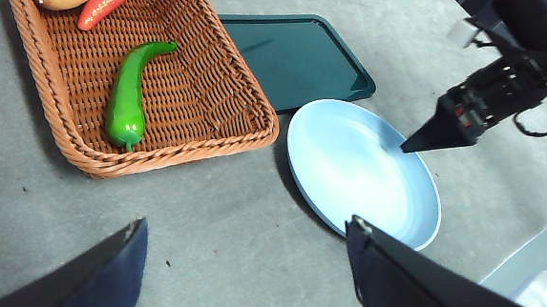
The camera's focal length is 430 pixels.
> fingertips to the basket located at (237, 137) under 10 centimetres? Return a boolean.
False
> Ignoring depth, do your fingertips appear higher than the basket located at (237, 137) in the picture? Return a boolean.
False
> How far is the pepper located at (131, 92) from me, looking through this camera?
Approx. 38.0 centimetres
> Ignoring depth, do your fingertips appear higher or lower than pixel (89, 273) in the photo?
Higher
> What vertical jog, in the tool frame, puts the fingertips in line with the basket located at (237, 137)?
Down: 5.4 centimetres
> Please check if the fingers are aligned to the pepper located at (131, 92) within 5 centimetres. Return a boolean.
False
